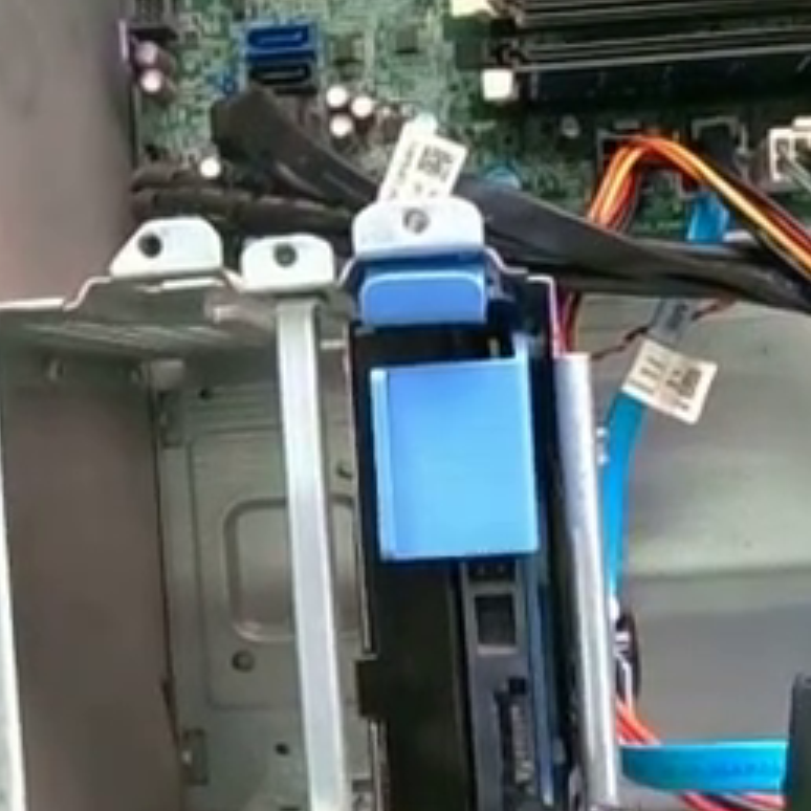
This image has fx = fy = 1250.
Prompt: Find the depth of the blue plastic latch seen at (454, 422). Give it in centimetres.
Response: 16.6 centimetres

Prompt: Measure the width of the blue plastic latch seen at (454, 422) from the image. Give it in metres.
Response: 0.021 metres

